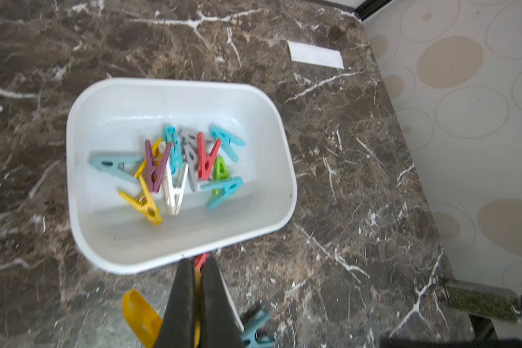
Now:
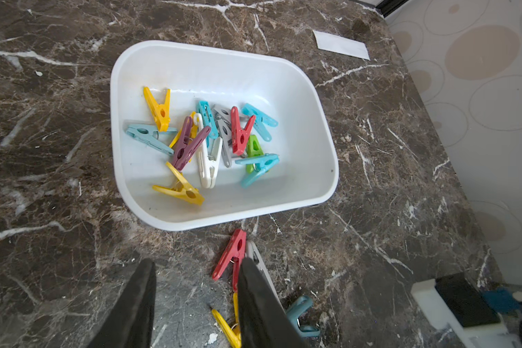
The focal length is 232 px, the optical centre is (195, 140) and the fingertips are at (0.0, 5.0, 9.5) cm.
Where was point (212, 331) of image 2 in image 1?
out of view
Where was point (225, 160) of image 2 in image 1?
[191, 185]
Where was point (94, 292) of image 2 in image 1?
[59, 323]
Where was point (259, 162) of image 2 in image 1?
[223, 186]
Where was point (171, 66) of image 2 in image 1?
[135, 98]
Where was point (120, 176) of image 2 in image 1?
[73, 215]
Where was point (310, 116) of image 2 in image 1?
[273, 139]
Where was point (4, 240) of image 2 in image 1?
out of view
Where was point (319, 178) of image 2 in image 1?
[280, 201]
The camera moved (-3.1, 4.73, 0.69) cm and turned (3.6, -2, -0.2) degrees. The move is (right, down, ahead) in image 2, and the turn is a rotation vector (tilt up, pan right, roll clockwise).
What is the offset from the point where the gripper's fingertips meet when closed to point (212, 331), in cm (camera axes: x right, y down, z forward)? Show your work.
Same point in image 1: out of view, so can't triangulate
Depth by eye ≈ 22.5 cm
Right of the camera ≈ 1.7 cm
Down from the camera ≈ 17.3 cm
From the fingertips = (right, down, depth) - fingertips = (1.7, 17.3, 22.5) - (0.0, 5.0, 9.5) = (1.7, 12.3, 13.0) cm
Between the fingers? no
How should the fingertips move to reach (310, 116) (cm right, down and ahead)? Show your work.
Same point in image 1: (273, 139)
Lens distortion: small
Without the rotation = (273, 139) rotated by (-3.6, 2, 0.2) degrees = (282, 154)
Parallax in y = 154 - 116 = 38 px
Pixels from centre = 154 - 140 = 14 px
Depth = (focal length * move down - pixels from centre * move ahead) / parallax = (232 * 4.73 - 14 * 0.69) / 38 = (1097.36 - 9.66) / 38 = 1087.7 / 38 = 28.6 cm
Right of the camera ≈ 14.2 cm
Down from the camera ≈ -2.8 cm
From the fingertips = (right, down, depth) - fingertips = (14.2, -2.8, 28.6) - (0.0, 5.0, 9.5) = (14.2, -7.8, 19.1) cm
Between the fingers? no
